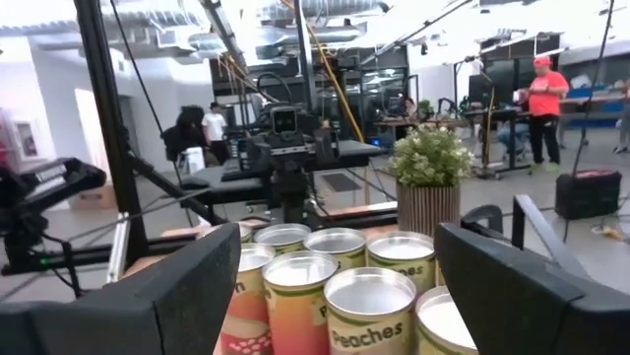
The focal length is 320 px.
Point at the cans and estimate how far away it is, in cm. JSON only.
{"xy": [335, 286], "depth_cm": 25.0}
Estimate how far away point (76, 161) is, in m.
0.85
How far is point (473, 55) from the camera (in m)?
4.42
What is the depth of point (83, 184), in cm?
81.5
